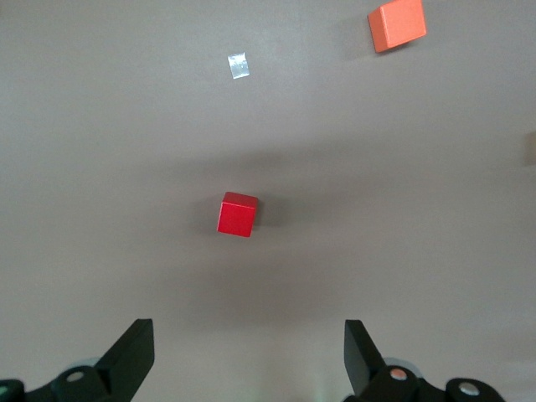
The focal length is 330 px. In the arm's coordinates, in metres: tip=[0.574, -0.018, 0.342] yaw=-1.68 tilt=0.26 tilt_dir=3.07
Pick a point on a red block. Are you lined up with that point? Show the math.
Red block: pixel (239, 207)
Going straight down, the gripper lands at: (260, 168)
Gap right in the image ≈ -0.030 m
Gap up in the image ≈ -0.044 m
Image right, in the arm's axes = (cos(yaw), sin(yaw)) = (cos(-1.68), sin(-1.68)) = (-0.109, -0.994)
Image up, in the arm's axes = (-sin(yaw), cos(yaw)) = (0.994, -0.109)
Move = gap right × image right + gap up × image up = -0.030 × (-0.109, -0.994) + (-0.044) × (0.994, -0.109) = (-0.040, 0.035) m
Goal = tip + move = (0.574, -0.018) + (-0.040, 0.035) = (0.534, 0.017) m
Length of the move = √((-0.040)² + 0.035²) = 0.053 m
Lined up (within 0.02 m)? 0.053 ≥ 0.02, so no
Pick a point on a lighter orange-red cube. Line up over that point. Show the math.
Lighter orange-red cube: pixel (397, 23)
Going straight down, the gripper lands at: (260, 168)
Gap right in the image ≈ 0.171 m
Gap up in the image ≈ 0.188 m
Image right, in the arm's axes = (cos(yaw), sin(yaw)) = (cos(-1.68), sin(-1.68)) = (-0.109, -0.994)
Image up, in the arm's axes = (-sin(yaw), cos(yaw)) = (0.994, -0.109)
Move = gap right × image right + gap up × image up = 0.171 × (-0.109, -0.994) + 0.188 × (0.994, -0.109) = (0.168, -0.190) m
Goal = tip + move = (0.574, -0.018) + (0.168, -0.190) = (0.742, -0.208) m
Length of the move = √(0.168² + (-0.190)²) = 0.254 m
Already lined up (within 0.02 m)? 0.254 ≥ 0.02, so no
